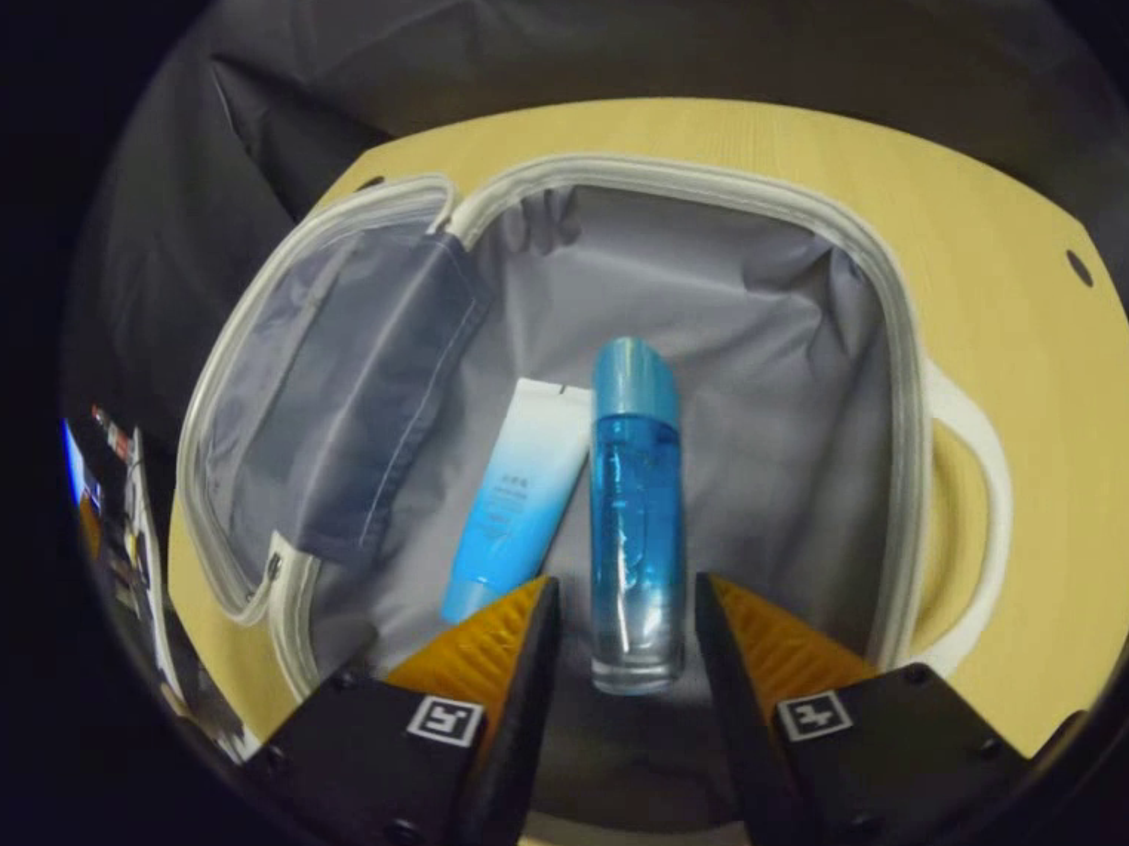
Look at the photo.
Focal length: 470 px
Seen from the camera, the blue bottle near [634, 391] lies at a depth of 0.16 m.
The blue bottle near [634, 391] has a width of 0.03 m.
